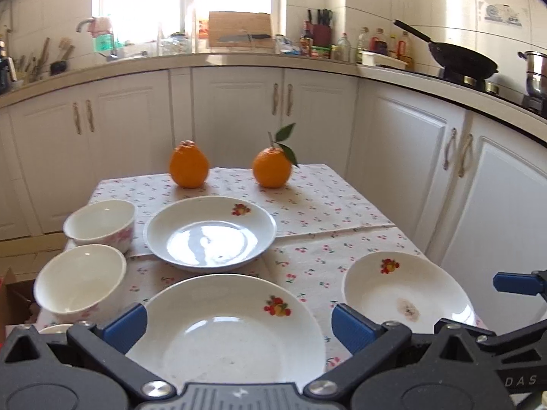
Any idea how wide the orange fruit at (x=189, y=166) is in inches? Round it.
3 inches.
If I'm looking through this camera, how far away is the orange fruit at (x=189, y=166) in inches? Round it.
21 inches.
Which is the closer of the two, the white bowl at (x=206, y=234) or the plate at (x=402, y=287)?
The plate.
